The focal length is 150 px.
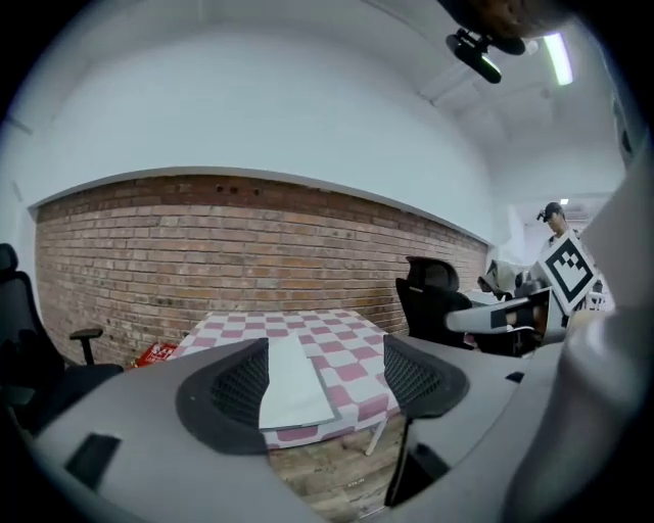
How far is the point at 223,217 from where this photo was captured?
0.67m

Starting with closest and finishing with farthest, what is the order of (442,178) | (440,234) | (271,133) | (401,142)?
(271,133), (401,142), (442,178), (440,234)

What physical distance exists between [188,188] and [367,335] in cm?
110.6

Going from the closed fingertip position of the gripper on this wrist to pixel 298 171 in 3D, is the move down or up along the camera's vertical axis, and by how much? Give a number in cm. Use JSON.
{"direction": "up", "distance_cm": 48.5}

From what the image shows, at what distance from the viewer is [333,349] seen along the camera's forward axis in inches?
19.27

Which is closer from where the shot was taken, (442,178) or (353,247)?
(353,247)

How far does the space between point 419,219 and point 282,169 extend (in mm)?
1053

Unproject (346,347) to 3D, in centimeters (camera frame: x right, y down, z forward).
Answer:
(7.6, 29.7, 50.4)

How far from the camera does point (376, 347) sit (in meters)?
0.50

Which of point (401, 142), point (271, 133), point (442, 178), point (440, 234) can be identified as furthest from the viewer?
point (440, 234)

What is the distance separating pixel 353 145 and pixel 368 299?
3.068 feet

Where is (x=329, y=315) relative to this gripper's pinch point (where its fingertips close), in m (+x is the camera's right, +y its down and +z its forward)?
(0.014, 0.223, 0.694)

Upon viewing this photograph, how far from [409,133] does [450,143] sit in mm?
707

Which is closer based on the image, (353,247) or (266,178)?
(266,178)

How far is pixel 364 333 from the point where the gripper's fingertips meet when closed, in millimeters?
581

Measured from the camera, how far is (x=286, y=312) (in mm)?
797

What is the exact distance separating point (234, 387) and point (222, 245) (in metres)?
0.79

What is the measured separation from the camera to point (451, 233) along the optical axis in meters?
1.27

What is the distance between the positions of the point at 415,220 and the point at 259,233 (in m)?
1.10

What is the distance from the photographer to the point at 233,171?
57.5 cm

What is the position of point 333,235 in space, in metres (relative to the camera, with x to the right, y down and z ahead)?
(0.046, -0.161, 0.863)

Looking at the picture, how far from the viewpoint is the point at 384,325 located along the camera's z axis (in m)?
1.03

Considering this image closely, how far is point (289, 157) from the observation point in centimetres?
62.9

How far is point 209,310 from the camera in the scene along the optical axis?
664 mm

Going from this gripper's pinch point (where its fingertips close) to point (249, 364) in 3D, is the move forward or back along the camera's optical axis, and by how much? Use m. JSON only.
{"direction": "back", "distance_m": 0.045}

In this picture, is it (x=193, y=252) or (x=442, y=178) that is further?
(x=442, y=178)

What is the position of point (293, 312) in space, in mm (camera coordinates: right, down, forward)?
(-171, 262, 806)
